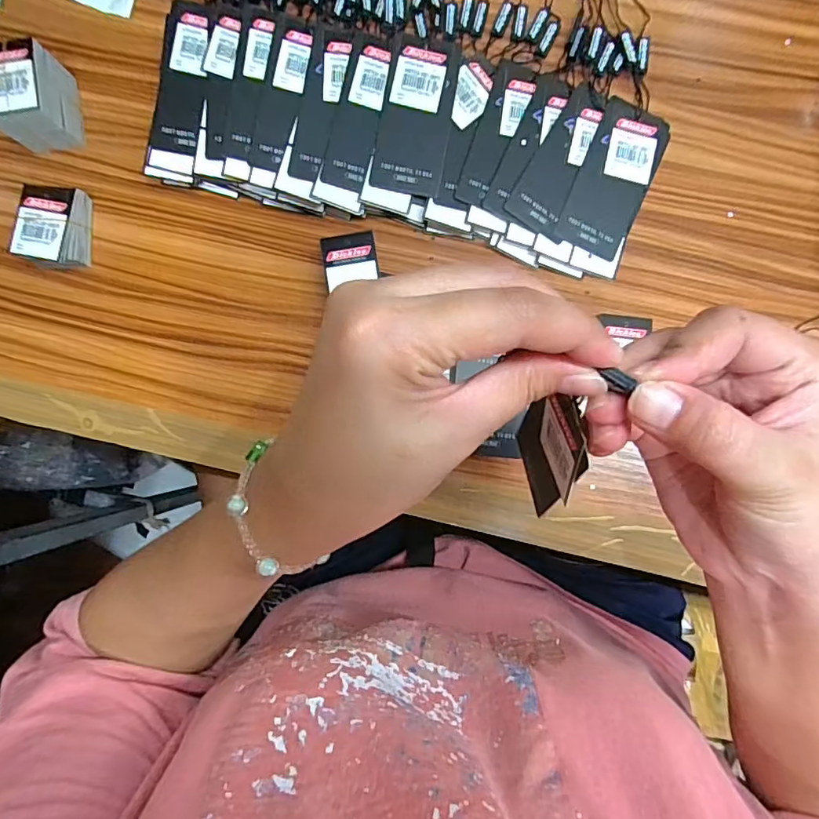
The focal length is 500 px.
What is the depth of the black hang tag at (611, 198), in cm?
36.2
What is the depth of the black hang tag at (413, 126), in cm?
35.4
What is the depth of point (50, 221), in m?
0.347
